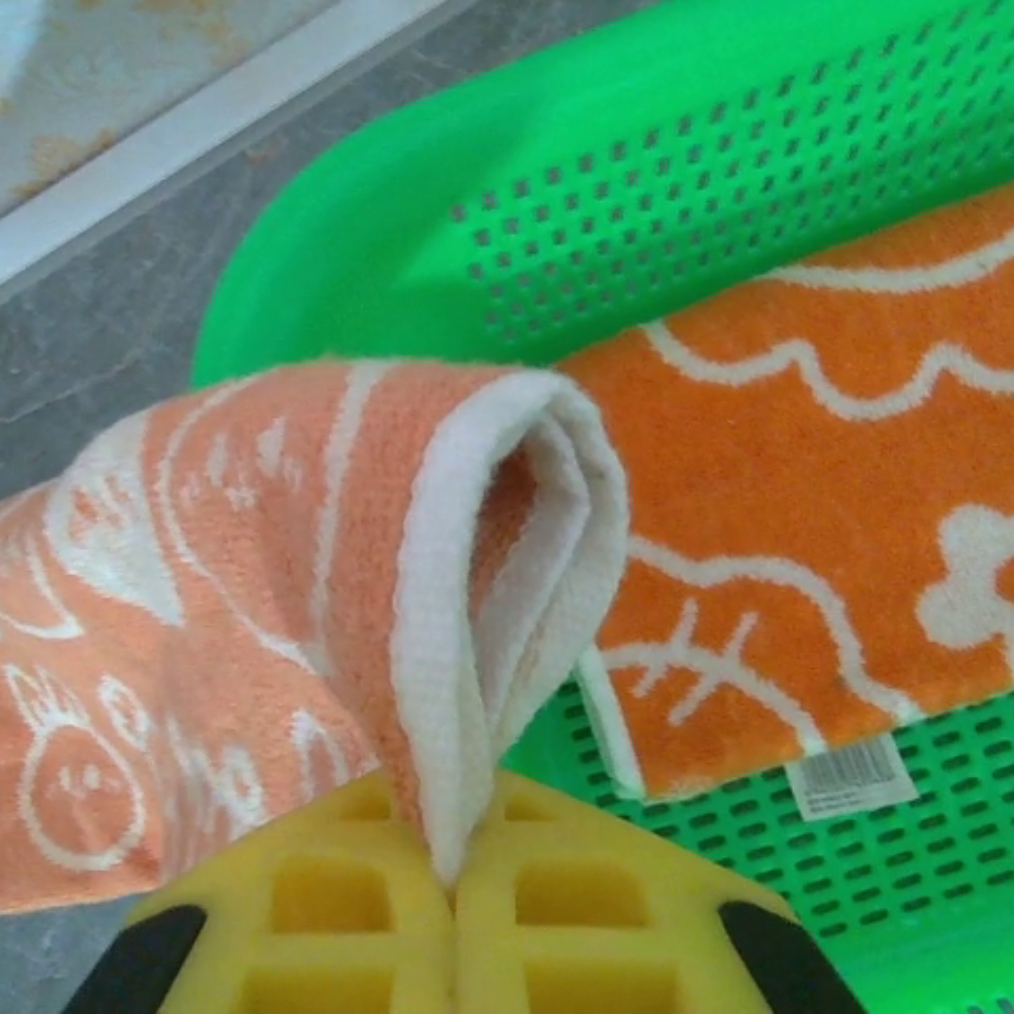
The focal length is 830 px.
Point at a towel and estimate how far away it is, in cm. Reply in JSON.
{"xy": [867, 442], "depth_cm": 21.7}
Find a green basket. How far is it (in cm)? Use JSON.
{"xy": [693, 146], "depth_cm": 18.1}
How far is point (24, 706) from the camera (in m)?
0.192
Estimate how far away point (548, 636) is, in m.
0.091
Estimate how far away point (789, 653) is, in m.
0.213
